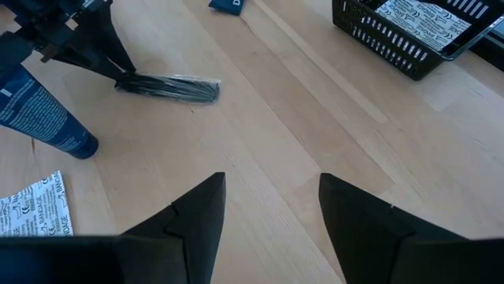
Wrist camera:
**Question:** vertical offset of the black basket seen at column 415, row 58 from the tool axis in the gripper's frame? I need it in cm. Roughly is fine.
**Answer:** 4 cm up

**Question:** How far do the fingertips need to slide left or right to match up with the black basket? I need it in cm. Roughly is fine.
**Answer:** 16 cm right

